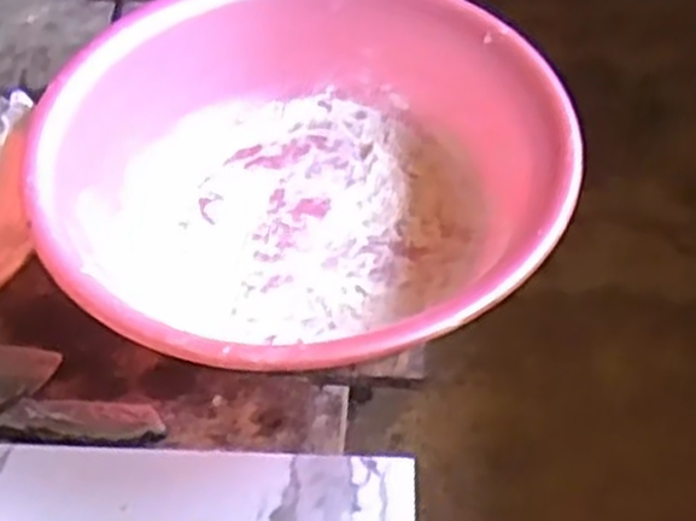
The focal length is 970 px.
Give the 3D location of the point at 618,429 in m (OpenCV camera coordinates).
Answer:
(0.468, 0.294, 1.690)

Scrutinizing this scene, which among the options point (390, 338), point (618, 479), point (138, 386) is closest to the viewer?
point (390, 338)

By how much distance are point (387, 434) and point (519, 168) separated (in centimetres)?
93.2

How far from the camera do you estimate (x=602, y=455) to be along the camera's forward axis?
165.5cm

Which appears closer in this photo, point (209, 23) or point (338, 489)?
point (338, 489)

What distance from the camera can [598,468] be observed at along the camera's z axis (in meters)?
1.636

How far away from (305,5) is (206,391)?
1.212ft

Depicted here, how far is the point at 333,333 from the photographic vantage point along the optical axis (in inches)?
30.33

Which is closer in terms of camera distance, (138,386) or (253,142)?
(138,386)

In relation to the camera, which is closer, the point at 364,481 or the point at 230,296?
the point at 364,481

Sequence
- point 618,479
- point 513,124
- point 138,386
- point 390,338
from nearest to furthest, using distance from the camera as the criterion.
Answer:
point 390,338 < point 138,386 < point 513,124 < point 618,479

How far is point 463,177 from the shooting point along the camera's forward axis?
849mm

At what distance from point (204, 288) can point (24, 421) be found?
177mm

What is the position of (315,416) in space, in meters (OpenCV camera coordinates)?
(-0.025, 0.120, 0.739)

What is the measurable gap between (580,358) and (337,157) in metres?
0.976

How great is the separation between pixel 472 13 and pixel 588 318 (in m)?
1.040

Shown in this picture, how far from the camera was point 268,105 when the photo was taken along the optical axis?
0.931 metres

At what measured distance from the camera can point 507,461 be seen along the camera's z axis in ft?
5.372

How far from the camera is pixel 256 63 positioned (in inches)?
36.04

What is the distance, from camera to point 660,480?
5.358 feet

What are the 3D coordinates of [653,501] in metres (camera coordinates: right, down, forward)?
(0.499, 0.394, 1.599)

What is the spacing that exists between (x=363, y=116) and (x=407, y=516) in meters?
0.403

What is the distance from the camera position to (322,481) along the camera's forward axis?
2.219 feet
